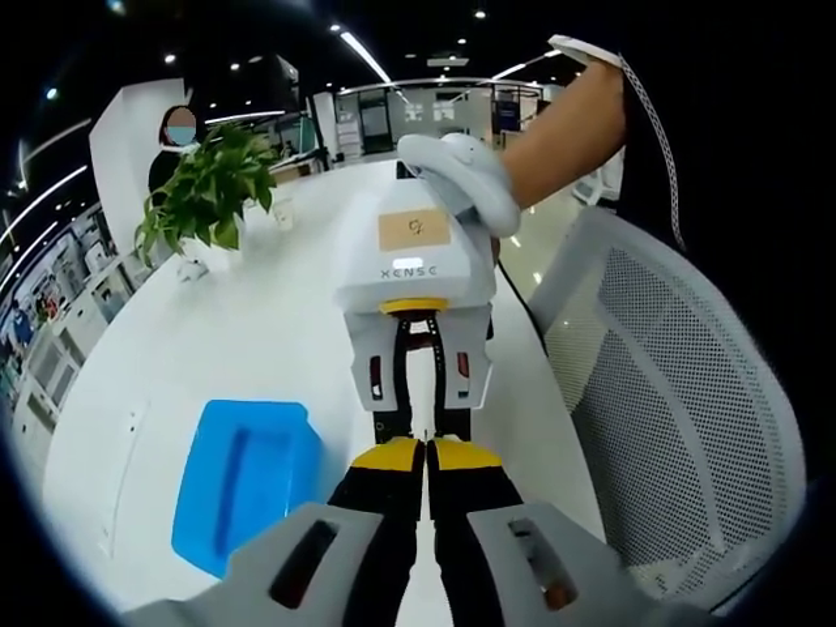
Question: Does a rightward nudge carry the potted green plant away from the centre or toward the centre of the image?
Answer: toward the centre

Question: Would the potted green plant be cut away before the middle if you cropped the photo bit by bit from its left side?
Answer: yes

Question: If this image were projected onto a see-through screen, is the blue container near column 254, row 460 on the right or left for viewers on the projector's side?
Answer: left

